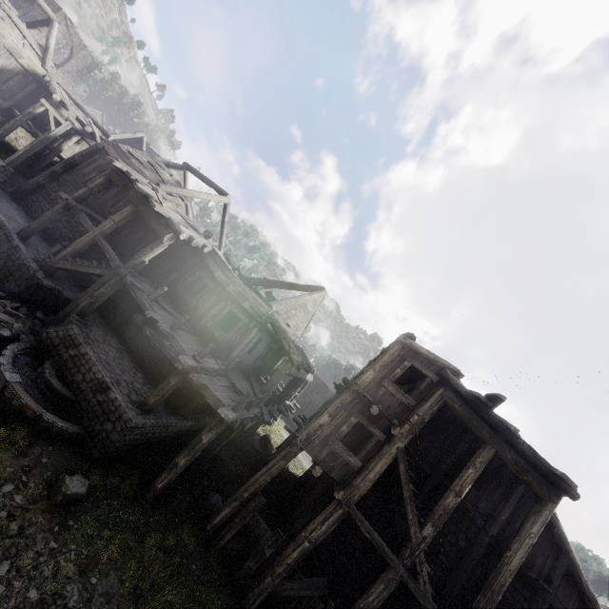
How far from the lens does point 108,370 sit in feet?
34.1

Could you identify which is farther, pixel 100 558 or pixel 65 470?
pixel 65 470

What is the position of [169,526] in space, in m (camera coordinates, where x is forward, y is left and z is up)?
(9.20, 4.07, -6.72)

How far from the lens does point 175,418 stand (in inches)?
455

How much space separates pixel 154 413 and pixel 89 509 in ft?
10.8

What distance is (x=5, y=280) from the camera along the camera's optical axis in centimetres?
1145

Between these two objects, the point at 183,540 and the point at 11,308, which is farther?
the point at 11,308

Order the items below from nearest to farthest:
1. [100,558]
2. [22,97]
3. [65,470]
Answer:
[100,558] → [65,470] → [22,97]

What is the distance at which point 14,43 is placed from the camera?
1773 centimetres

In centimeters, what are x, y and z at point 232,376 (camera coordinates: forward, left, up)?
(1288, 304, -304)

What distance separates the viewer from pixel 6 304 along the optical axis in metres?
10.5

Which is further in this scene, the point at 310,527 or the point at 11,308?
the point at 11,308

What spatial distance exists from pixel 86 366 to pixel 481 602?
13973 mm

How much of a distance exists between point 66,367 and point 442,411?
13.9m

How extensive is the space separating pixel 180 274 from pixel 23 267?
5541 millimetres

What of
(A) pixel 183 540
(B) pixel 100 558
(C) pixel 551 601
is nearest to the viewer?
(B) pixel 100 558

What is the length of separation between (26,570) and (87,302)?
8.07 m

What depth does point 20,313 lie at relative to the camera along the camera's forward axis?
1053cm

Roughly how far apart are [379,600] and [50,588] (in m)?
8.35

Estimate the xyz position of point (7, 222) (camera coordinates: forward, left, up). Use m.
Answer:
(12.81, 12.51, 3.46)

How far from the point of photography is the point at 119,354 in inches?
477

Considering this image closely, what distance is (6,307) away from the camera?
10352mm

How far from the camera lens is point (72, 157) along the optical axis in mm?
16641
